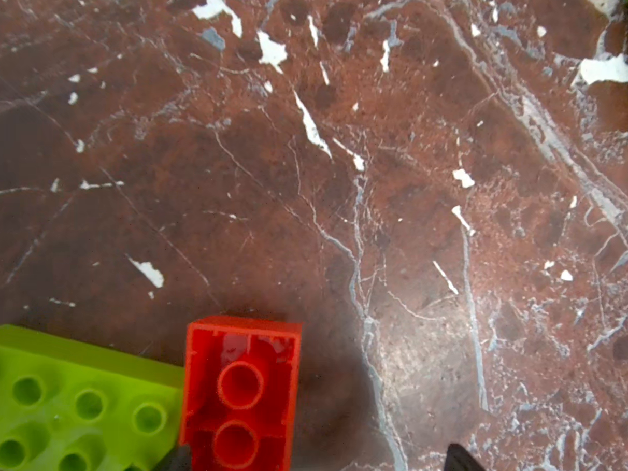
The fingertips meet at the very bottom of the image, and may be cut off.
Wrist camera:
What's the forward offset of the red lego at (x=241, y=365) from the fingertips along the tool axis?
Answer: Roughly 1.7 centimetres ahead of the tips.
Could you estimate how far the lime brick at (x=54, y=408) is from the fingertips of the gripper?
Answer: 7.4 centimetres from the fingertips.
In the left-right direction, how far is the red lego at (x=241, y=365) from the fingers?
Answer: Something like 2.1 centimetres to the left.
how much up/down does the arm need to go, in the gripper's frame, to face the red lego at (x=241, y=365) straight on
Answer: Estimate: 2.0 centimetres up.
